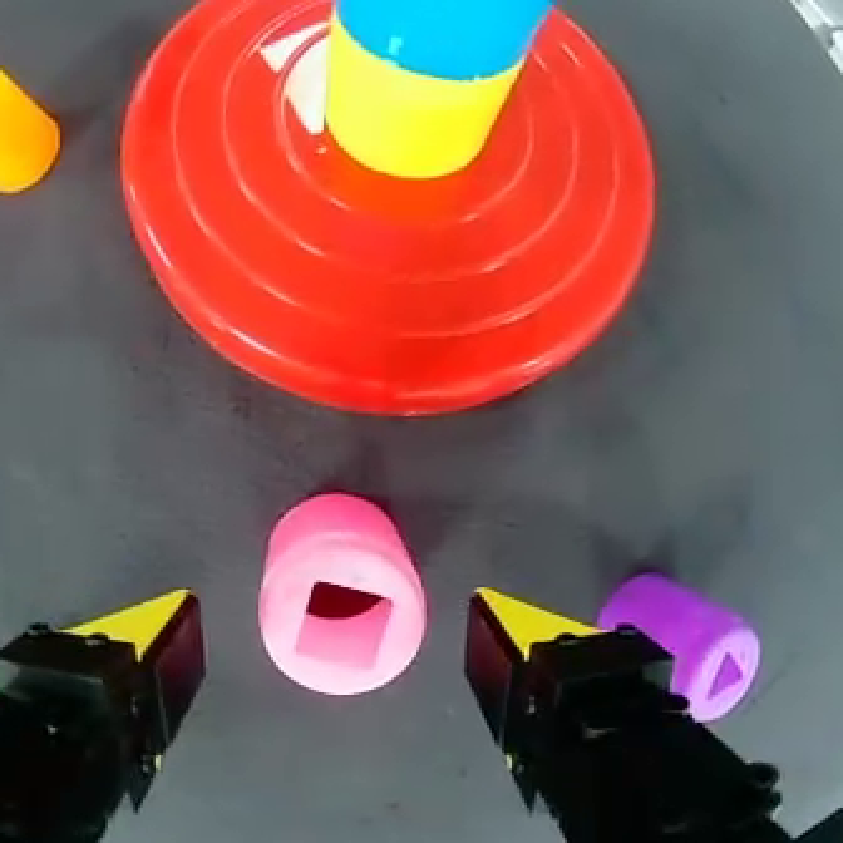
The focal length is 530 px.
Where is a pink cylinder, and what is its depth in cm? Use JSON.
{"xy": [367, 588], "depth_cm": 10.0}
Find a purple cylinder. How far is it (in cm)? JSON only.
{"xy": [708, 638], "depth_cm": 10.7}
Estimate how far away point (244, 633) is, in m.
0.15
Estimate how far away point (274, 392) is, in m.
0.15
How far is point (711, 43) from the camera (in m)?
0.17
